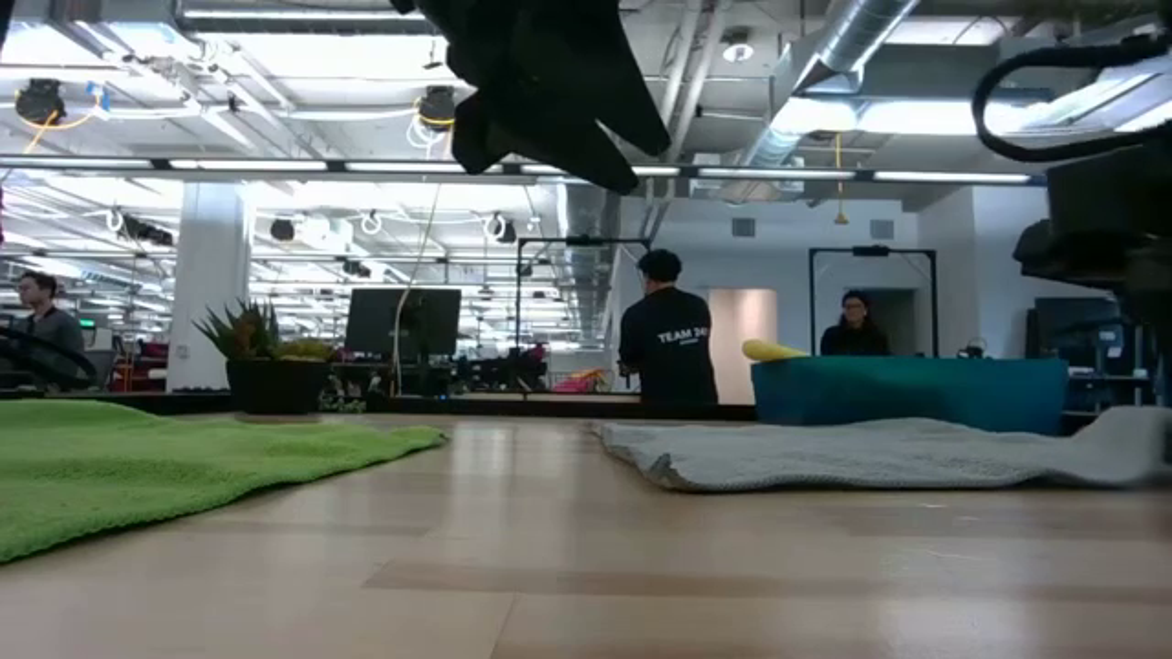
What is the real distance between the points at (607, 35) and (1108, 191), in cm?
20.9
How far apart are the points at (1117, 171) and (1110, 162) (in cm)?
0.5
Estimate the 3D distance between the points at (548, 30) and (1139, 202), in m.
0.23
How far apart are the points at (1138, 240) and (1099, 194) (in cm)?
9.0
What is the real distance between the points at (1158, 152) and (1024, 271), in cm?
12.2
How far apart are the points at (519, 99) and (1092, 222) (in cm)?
25.7
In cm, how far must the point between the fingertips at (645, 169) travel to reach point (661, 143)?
2.1
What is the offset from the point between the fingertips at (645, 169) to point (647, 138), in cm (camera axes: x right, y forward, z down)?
-0.1, -2.3, -0.7
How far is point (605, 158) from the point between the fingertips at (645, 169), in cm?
2.6
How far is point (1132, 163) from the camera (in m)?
0.22
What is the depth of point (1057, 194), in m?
0.26
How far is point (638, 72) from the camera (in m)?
0.25
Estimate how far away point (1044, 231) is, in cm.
32.8
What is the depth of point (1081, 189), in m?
0.25
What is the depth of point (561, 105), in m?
0.30
